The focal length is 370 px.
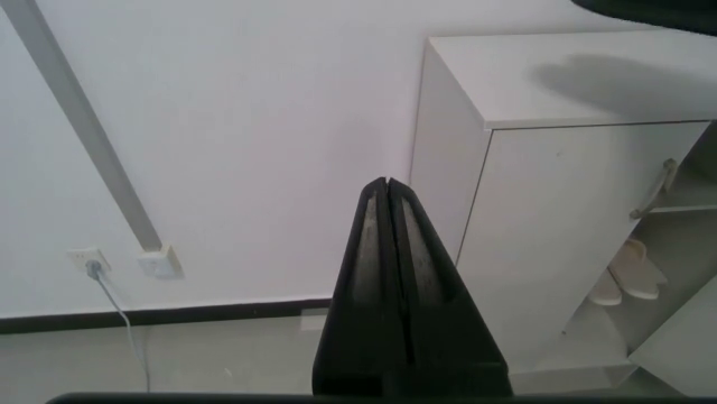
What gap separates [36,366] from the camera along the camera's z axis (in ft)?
3.247

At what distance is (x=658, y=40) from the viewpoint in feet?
1.797

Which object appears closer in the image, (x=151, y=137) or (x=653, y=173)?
(x=653, y=173)

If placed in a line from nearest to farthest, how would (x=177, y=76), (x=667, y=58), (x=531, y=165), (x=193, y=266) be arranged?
(x=531, y=165), (x=667, y=58), (x=177, y=76), (x=193, y=266)

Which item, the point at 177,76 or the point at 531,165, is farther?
the point at 177,76

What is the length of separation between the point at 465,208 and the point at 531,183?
0.081 meters

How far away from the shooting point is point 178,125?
2.181 ft

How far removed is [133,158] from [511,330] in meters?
0.789

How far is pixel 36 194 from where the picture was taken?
0.743 m

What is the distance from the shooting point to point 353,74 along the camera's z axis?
2.069ft

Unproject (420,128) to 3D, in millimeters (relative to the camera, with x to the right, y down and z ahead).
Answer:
(115, -139, 664)

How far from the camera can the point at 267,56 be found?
59.9 centimetres

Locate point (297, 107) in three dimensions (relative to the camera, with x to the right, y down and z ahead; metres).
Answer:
(-0.108, -0.177, 0.661)

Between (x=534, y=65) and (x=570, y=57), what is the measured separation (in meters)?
0.061

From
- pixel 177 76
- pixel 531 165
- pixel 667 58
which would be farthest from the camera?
pixel 177 76

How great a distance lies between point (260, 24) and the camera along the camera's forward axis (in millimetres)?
566

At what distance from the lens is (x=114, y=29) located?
21.84 inches

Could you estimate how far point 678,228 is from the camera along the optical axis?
2.406 ft

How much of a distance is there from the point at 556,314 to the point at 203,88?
29.20 inches

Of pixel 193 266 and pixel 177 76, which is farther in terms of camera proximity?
pixel 193 266

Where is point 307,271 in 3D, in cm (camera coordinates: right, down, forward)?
(-13.2, 17.4, 97.0)

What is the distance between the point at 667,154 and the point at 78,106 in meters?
0.861

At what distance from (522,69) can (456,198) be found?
0.609 ft
